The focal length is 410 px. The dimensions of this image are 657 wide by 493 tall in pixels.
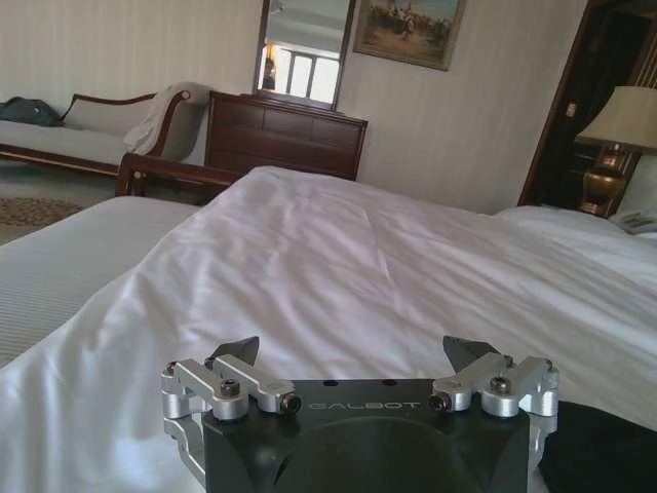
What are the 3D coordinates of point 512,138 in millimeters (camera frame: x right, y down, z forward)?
(1588, -996, 3527)

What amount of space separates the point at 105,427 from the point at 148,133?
9.320 feet

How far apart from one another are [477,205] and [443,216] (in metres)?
2.538

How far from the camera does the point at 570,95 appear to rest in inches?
130.56

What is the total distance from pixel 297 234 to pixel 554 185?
11.088 feet

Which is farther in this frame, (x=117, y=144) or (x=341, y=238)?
(x=117, y=144)

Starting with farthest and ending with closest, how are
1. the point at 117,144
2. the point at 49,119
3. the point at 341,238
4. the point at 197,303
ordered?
the point at 49,119
the point at 117,144
the point at 341,238
the point at 197,303

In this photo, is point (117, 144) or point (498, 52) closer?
point (117, 144)

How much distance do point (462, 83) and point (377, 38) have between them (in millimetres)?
802

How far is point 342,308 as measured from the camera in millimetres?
576

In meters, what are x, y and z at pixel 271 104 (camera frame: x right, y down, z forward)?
(-0.431, -1.070, 2.926)

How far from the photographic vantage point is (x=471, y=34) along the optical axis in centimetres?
325.6

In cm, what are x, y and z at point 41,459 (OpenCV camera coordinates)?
(-19.8, 14.2, 27.4)

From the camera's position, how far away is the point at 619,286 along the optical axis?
3.158 feet

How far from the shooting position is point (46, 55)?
3177mm

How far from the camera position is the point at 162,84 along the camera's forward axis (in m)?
3.283

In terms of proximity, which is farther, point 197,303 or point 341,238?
point 341,238

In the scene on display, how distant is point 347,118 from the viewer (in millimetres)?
2991

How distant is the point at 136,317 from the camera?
0.442m

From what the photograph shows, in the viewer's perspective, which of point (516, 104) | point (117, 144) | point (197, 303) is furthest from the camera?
point (516, 104)

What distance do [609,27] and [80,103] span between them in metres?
4.211

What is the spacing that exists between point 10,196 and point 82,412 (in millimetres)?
2899

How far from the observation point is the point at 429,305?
65.1cm
